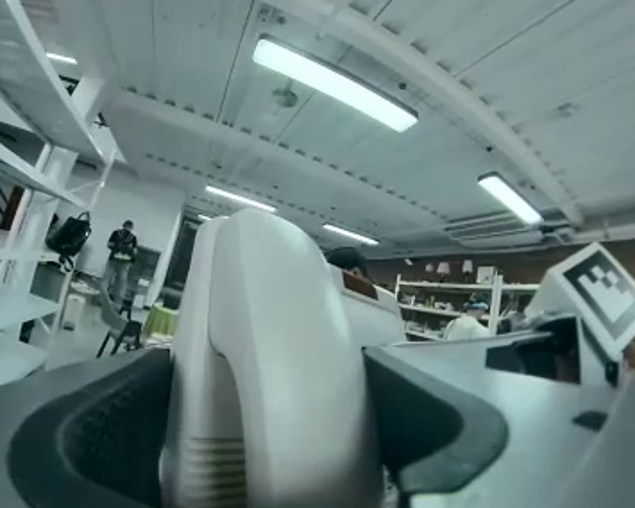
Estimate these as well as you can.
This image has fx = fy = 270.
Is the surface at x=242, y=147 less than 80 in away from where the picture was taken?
no
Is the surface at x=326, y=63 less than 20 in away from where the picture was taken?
no
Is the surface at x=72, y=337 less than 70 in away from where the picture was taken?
no
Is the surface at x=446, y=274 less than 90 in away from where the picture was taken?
no
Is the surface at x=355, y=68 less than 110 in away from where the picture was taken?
yes
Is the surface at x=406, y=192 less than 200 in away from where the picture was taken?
yes
